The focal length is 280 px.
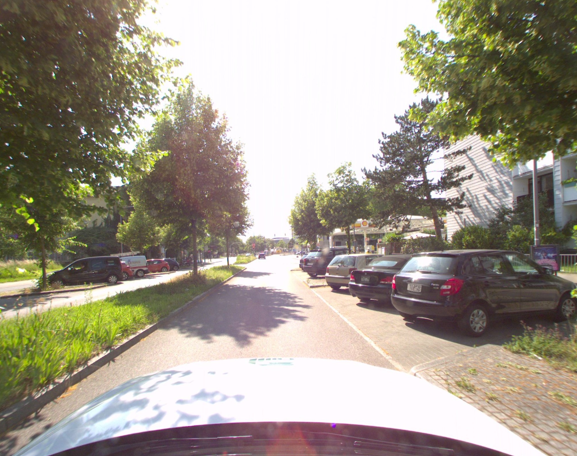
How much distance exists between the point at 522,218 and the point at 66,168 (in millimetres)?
22926

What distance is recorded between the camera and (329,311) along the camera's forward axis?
23.6ft

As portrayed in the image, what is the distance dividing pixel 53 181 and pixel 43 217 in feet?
1.87

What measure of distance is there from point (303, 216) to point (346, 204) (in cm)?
972

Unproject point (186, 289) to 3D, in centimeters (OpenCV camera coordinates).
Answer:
(-386, 228, 1008)

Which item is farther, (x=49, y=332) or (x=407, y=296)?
(x=407, y=296)

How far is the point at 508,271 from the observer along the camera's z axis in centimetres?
541

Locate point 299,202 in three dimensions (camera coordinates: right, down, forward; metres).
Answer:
(0.92, -2.25, 25.45)

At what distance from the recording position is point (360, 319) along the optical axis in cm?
631

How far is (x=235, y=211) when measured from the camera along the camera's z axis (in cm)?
1485

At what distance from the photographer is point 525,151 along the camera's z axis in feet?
12.2

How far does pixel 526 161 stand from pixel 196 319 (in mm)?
6614

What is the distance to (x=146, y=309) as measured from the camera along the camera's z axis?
6041 millimetres

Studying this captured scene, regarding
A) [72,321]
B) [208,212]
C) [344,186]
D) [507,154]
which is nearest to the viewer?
[507,154]

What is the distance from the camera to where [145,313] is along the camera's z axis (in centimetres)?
552

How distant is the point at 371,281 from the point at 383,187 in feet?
71.0

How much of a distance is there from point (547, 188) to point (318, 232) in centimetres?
1662

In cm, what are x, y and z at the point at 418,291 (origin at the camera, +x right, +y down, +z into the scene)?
(246, 121, 549)

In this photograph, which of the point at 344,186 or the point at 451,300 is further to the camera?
the point at 344,186

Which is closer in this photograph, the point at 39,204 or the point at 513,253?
the point at 39,204

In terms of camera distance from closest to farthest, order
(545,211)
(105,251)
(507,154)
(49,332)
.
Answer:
(49,332)
(507,154)
(545,211)
(105,251)

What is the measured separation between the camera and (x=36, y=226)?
456 centimetres

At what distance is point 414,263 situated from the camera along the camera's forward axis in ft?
20.4
